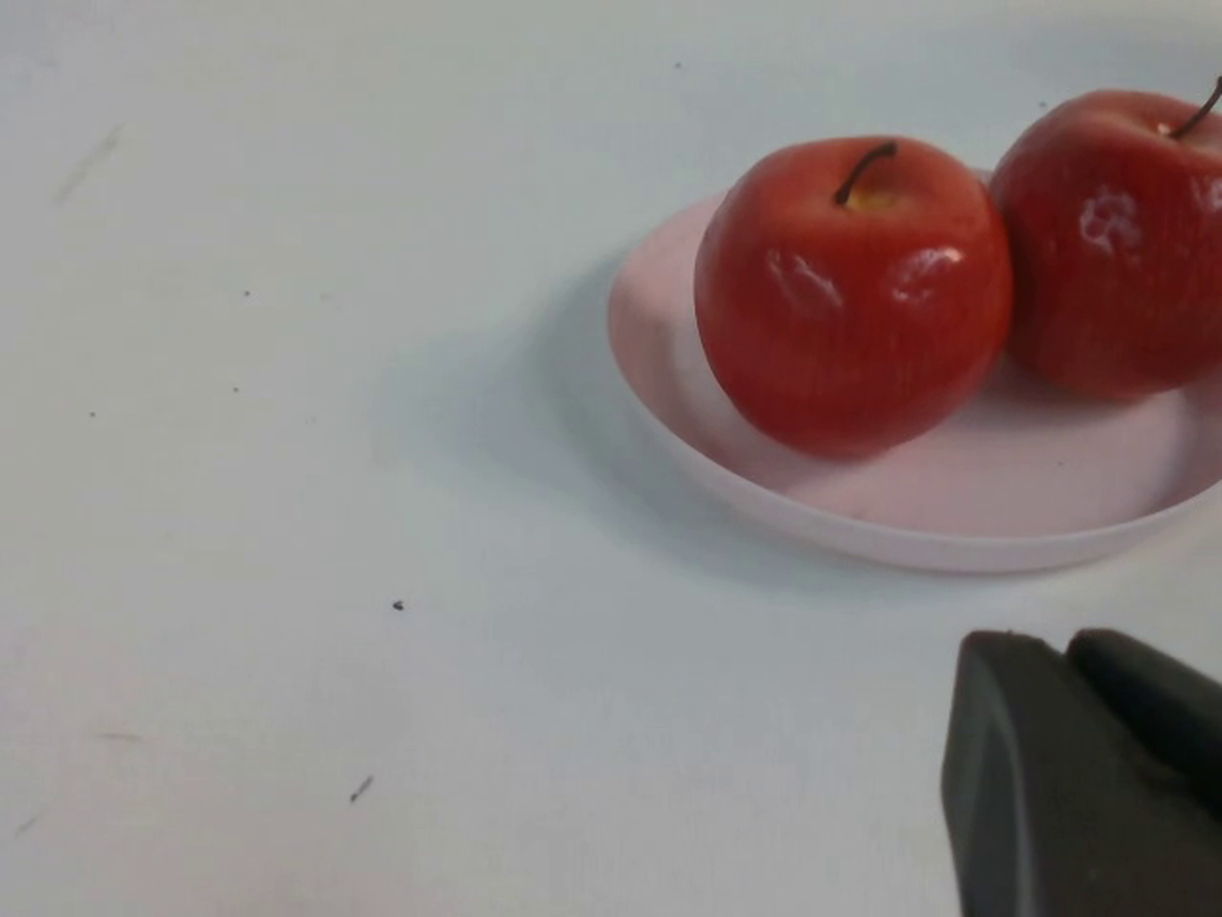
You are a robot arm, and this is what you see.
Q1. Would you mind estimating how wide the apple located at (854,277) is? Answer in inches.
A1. It measures about 3.0 in.

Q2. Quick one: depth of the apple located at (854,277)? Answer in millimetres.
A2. Around 263 mm.

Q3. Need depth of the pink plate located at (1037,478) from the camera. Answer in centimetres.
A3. Depth: 30.6 cm.

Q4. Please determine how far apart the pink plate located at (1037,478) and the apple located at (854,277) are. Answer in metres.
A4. Looks like 0.085 m.

